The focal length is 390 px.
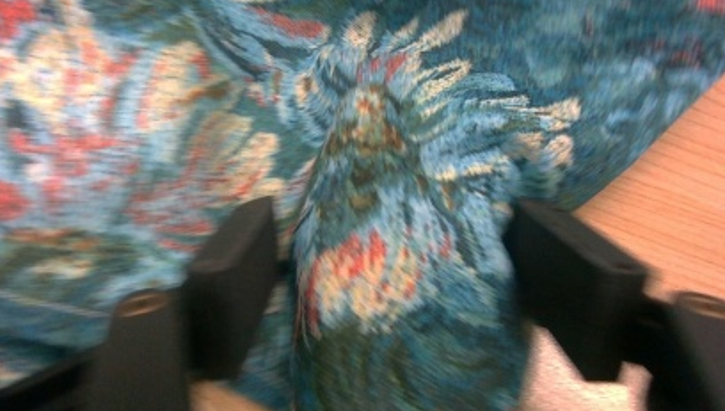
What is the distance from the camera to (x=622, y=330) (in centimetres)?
6.3

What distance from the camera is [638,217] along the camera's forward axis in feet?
0.372

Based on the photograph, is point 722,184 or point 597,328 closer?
point 597,328

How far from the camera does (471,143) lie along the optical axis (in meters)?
0.097

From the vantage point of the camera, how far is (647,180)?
0.117 metres

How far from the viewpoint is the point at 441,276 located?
0.283 ft

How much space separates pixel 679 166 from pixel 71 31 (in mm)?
227

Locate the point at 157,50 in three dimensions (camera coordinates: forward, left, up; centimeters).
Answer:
(14.9, 8.0, 6.0)

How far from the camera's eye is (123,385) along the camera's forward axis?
50 millimetres

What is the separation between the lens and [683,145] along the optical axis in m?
0.123

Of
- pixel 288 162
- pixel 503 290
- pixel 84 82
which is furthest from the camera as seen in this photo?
pixel 84 82

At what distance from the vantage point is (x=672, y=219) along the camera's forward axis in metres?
0.113

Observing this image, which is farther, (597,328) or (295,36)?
(295,36)

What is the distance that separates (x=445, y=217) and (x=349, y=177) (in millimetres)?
26

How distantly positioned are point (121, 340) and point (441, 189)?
0.070 meters

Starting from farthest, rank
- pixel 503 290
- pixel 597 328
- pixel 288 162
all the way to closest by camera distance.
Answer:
pixel 288 162 → pixel 503 290 → pixel 597 328

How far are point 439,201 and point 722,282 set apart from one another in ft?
0.270

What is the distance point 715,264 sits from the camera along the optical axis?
0.106 m

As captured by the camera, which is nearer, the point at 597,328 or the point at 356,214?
the point at 597,328

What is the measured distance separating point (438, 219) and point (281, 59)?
0.275 ft

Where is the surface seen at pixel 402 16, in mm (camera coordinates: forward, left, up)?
(137, -14, 67)

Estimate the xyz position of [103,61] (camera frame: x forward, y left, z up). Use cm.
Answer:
(14.8, 10.1, 5.6)
